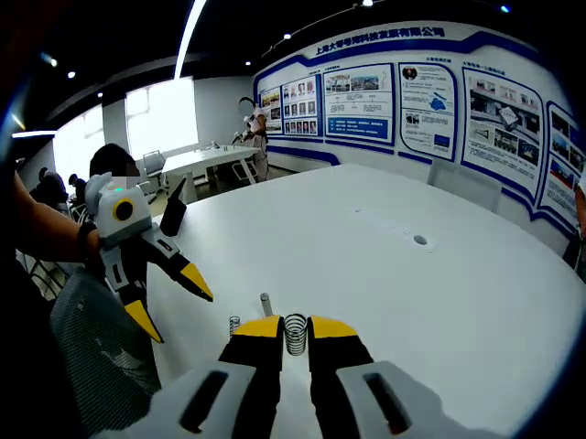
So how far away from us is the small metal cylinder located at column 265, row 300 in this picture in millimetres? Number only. 233
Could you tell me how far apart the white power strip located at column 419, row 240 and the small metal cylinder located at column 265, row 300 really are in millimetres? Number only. 405
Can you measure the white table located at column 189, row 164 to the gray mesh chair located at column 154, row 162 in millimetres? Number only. 2487
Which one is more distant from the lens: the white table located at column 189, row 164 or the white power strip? white table
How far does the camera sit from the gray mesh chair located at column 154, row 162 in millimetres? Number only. 3189
